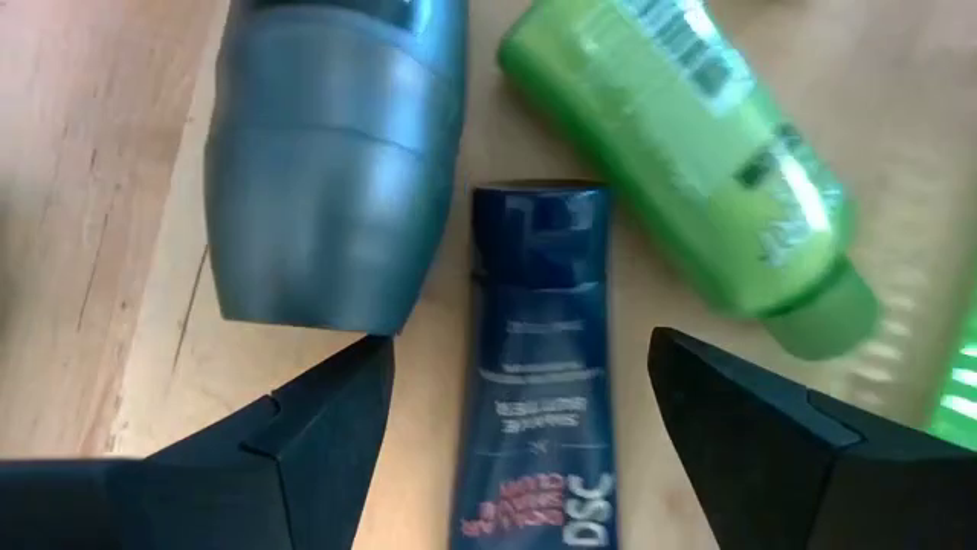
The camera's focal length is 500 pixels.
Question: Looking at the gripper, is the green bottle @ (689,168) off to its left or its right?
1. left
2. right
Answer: 2. right

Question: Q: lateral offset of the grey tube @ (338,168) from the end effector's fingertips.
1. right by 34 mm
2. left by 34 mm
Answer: 2. left by 34 mm

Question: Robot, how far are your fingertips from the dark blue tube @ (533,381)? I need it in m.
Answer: 0.006 m

